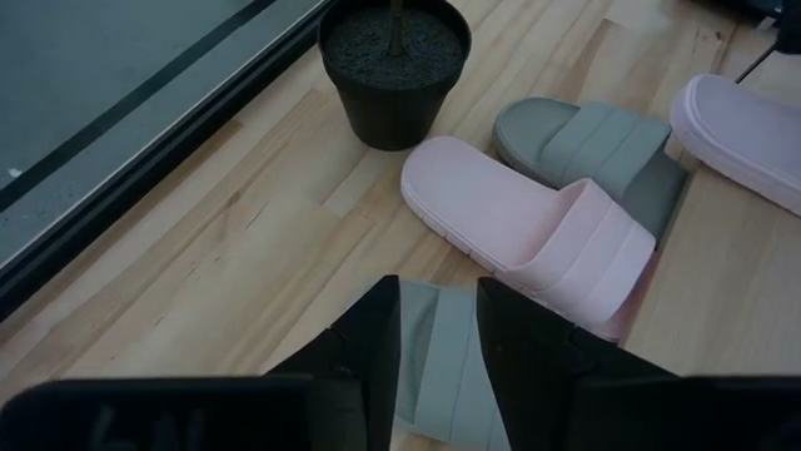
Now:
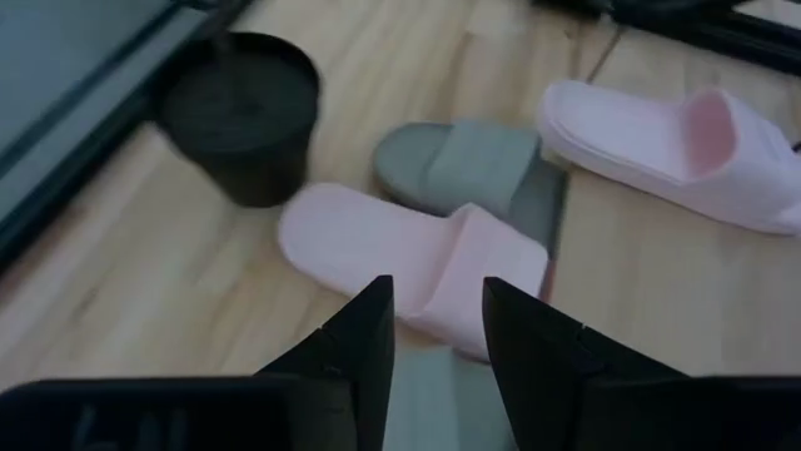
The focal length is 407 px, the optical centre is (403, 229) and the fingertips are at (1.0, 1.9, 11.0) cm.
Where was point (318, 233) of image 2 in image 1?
[437, 180]
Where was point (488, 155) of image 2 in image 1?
[613, 139]
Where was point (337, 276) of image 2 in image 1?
[444, 221]
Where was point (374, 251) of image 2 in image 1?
[483, 206]
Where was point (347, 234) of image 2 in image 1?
[462, 186]
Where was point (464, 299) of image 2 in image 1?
[565, 265]
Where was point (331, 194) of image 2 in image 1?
[452, 148]
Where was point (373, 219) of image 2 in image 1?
[486, 178]
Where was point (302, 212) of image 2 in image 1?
[425, 159]
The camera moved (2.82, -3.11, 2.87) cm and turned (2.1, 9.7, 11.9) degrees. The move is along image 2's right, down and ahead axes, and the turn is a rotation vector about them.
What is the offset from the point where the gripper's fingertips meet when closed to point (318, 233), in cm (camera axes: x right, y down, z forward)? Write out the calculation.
Match in image 1: (437, 180)
Lens distortion: small
With the camera's turn undone = (437, 180) rotated by (-2.1, -9.7, -11.9) degrees = (359, 196)
Disparity in x = 359 - 318 = 41 px
Pixels from centre = 359 - 403 = -44 px
Depth = (focal length * move right - pixels from centre * move ahead) / disparity = (407 * 2.82 - (-44) * 2.87) / 41 = (1147.74 - (-126.28)) / 41 = 1274.02 / 41 = 31.1 cm
Right of the camera = (x - centre x) * depth / focal length = (318 - 403) * 31.1 / 407 = -6.5 cm
Down from the camera = (y - centre y) * depth / focal length = (233 - 229) * 31.1 / 407 = 0.3 cm
Offset = (right, down, depth) - fingertips = (-6.5, 0.3, 31.1) - (1.0, 1.9, 11.0) = (-7.5, -1.6, 20.1) cm
Is that point where the fingertips would close? no
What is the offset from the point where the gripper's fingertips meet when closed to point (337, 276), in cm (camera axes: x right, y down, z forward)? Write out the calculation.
Match in image 1: (444, 221)
Lens distortion: small
With the camera's turn undone = (444, 221) rotated by (-2.1, -9.7, -11.9) degrees = (374, 235)
Disparity in y = 235 - 276 = -41 px
Pixels from centre = 235 - 229 = 6 px
Depth = (focal length * move down - pixels from centre * move ahead) / disparity = (407 * (-3.11) - 6 * 2.87) / (-41) = (-1265.77 - 17.22) / (-41) = -1282.99 / (-41) = 31.3 cm
Right of the camera = (x - centre x) * depth / focal length = (337 - 403) * 31.3 / 407 = -5.1 cm
Down from the camera = (y - centre y) * depth / focal length = (276 - 229) * 31.3 / 407 = 3.6 cm
Offset = (right, down, depth) - fingertips = (-5.1, 3.6, 31.3) - (1.0, 1.9, 11.0) = (-6.1, 1.7, 20.3) cm
Is that point where the fingertips would close? no
